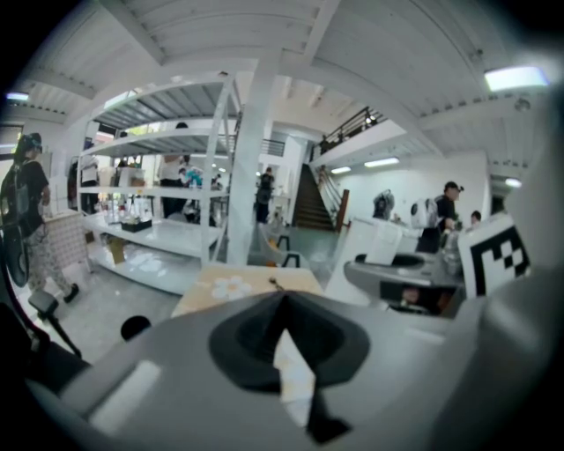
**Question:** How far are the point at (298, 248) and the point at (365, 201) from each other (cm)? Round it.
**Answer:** 359

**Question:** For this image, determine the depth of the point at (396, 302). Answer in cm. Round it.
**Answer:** 9

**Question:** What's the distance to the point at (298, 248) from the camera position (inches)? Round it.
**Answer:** 91

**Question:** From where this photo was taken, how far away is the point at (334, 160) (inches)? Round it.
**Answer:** 175

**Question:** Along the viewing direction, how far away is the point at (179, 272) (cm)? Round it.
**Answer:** 115

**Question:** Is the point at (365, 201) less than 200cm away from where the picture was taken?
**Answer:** no

